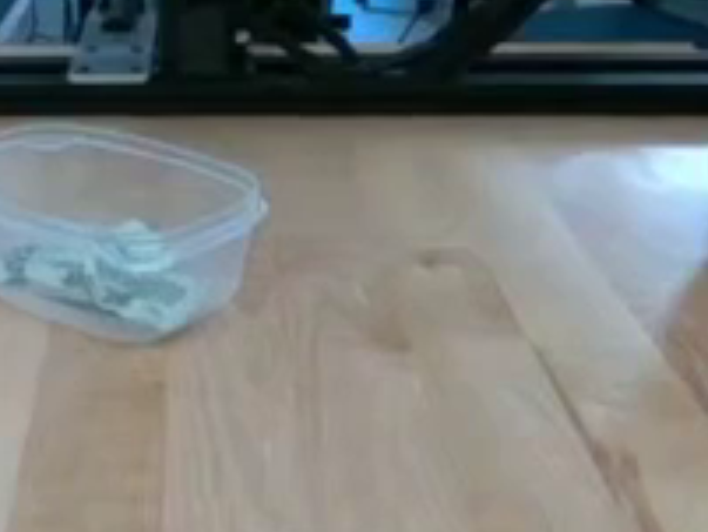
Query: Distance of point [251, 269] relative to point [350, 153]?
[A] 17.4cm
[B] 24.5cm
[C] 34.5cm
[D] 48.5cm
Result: A
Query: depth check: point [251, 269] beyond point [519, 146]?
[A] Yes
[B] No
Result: B
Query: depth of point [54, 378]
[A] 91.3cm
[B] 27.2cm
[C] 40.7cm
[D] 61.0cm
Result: C
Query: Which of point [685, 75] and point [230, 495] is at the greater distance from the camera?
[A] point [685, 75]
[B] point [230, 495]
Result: A
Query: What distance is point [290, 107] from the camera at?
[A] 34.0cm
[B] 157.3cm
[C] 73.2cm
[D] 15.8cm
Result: C
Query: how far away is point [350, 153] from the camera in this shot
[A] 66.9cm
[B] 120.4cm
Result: A
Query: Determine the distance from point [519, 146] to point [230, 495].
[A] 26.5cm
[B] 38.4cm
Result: B
